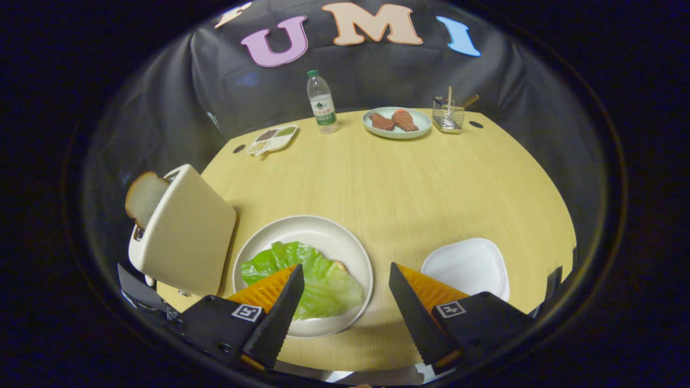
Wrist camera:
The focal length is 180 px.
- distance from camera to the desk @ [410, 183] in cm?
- Approx. 33.6 cm.
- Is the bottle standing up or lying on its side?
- The bottle is standing upright.
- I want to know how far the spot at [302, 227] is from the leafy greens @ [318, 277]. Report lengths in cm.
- Approx. 10.1 cm.
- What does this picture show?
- A robot gripper's two jaws reach over a table holding a plate of lettuce, a toaster with bread, an empty white dish, a bottle and a plate of browned food.
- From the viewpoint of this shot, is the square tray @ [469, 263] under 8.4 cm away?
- No.
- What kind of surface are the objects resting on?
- A light wooden table
